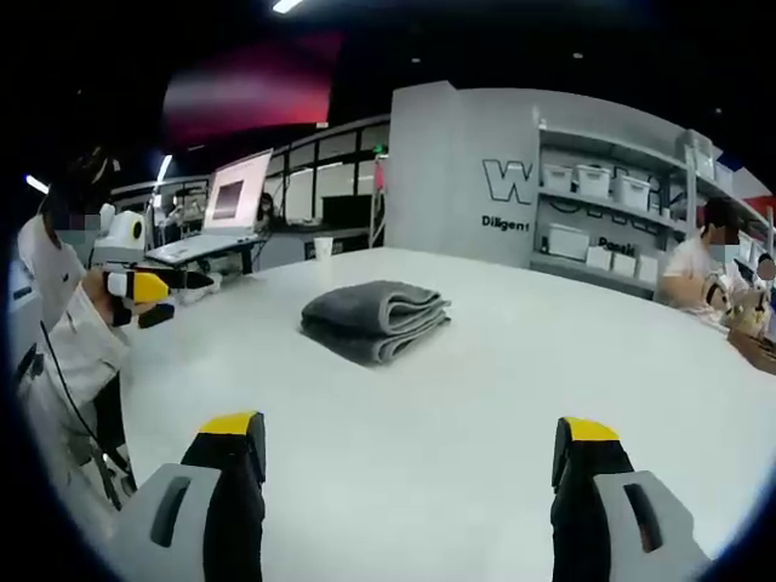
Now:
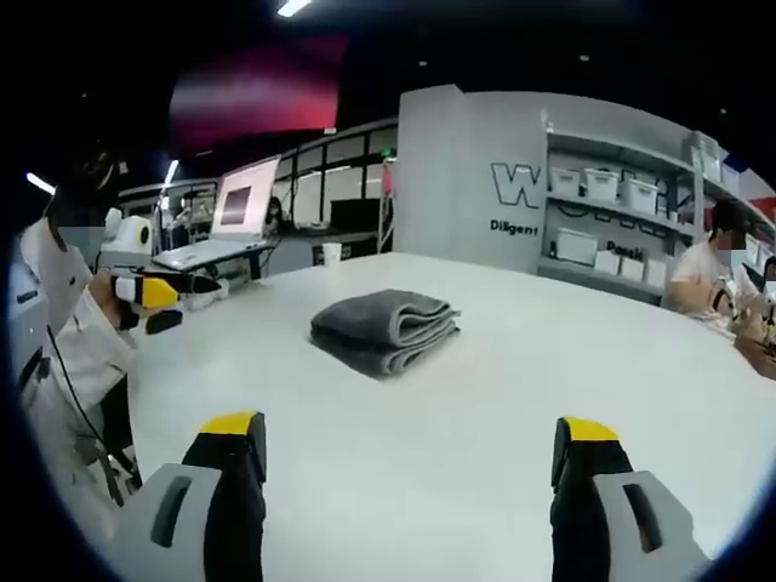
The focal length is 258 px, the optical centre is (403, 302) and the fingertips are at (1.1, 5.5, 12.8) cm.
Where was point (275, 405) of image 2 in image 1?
[270, 401]
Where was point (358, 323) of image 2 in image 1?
[349, 311]
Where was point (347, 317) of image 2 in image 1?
[339, 306]
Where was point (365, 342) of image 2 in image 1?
[357, 331]
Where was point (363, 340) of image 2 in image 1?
[354, 328]
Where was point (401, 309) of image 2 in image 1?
[391, 297]
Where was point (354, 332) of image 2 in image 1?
[346, 321]
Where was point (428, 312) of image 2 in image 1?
[418, 301]
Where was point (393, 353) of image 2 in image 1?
[383, 341]
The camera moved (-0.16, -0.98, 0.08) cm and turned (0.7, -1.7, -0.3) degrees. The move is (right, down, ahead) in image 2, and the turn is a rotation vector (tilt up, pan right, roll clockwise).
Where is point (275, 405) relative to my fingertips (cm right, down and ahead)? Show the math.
Match in image 1: (270, 401)
Lens distortion: too large to triangulate
Depth by eye ≈ 24.4 cm
Right of the camera ≈ -14.1 cm
Down from the camera ≈ 11.5 cm
From the fingertips = (right, down, depth) - fingertips = (-14.1, 11.5, 24.4) - (1.1, 5.5, 12.8) = (-15.2, 6.0, 11.6) cm
Between the fingers? no
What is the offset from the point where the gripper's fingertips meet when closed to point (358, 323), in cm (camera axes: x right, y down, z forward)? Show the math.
Match in image 1: (349, 311)
Lens distortion: small
With the camera's turn undone = (349, 311) rotated by (-0.7, 1.7, 0.3) degrees = (357, 314)
Shift in y = 314 - 323 = -9 px, too small to triangulate
Depth by eye ≈ 33.7 cm
Right of the camera = (x - centre x) · depth / focal length = (358 - 403) · 33.7 / 258 = -5.9 cm
Down from the camera = (y - centre y) · depth / focal length = (323 - 302) · 33.7 / 258 = 2.7 cm
From the fingertips = (right, down, depth) - fingertips = (-5.9, 2.7, 33.7) - (1.1, 5.5, 12.8) = (-7.0, -2.8, 20.9) cm
Between the fingers? no
